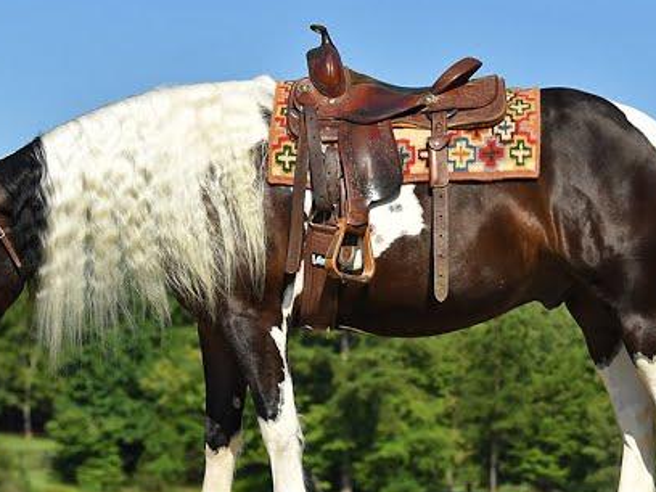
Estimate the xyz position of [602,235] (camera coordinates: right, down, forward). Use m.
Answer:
(1.50, -0.06, 7.46)

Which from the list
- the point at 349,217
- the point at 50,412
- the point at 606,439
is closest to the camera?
the point at 349,217

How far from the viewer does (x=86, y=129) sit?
7.84 meters

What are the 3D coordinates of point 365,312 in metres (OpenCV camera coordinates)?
(0.21, 0.37, 7.63)

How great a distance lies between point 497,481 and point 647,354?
146 ft

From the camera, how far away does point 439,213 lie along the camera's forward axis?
7390mm

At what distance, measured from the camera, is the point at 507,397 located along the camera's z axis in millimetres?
49903

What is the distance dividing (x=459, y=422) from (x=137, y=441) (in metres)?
13.3

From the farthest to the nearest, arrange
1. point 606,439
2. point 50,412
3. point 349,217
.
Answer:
point 50,412
point 606,439
point 349,217

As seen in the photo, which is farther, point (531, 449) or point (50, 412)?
point (50, 412)

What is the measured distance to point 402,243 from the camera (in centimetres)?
744

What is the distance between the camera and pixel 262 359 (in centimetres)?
740

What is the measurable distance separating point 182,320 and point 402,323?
2011 inches

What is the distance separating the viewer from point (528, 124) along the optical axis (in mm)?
7547

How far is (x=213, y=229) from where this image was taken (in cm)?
745

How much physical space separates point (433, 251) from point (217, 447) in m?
1.83

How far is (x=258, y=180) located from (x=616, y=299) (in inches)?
82.1

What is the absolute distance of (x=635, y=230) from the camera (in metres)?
7.47

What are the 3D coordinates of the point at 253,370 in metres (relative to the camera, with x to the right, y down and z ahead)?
(-0.41, 0.68, 7.39)

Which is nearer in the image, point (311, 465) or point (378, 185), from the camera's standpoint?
point (378, 185)

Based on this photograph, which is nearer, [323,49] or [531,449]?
[323,49]

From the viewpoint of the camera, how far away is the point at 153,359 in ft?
185

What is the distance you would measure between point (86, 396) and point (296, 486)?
162 ft
